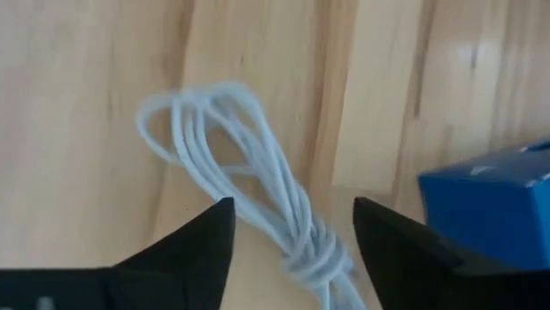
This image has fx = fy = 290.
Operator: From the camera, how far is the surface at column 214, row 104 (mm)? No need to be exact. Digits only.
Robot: 141
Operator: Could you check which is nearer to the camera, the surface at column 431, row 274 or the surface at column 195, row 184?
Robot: surface at column 431, row 274
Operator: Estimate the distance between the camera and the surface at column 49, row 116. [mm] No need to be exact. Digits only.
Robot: 134
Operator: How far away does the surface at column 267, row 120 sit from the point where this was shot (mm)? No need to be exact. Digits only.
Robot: 160
